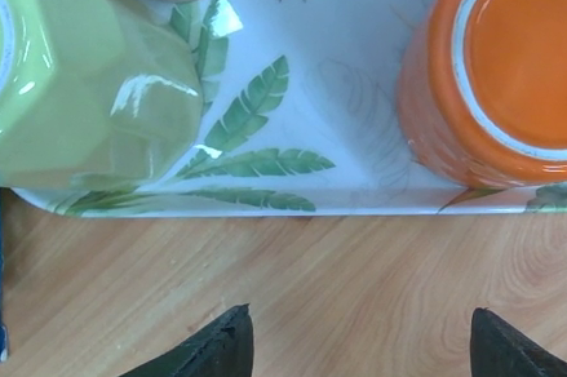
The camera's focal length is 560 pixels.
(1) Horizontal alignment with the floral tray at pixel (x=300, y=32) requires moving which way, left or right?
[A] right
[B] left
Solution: B
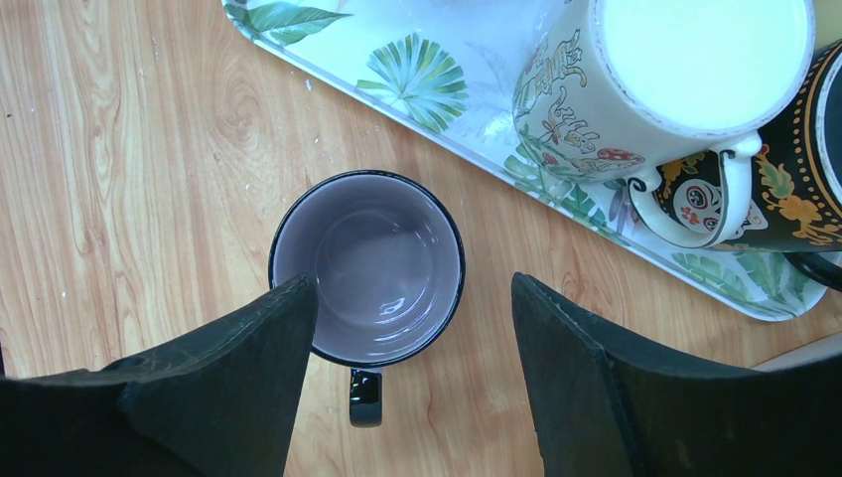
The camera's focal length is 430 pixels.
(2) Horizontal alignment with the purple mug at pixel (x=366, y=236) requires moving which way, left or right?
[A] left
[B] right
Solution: A
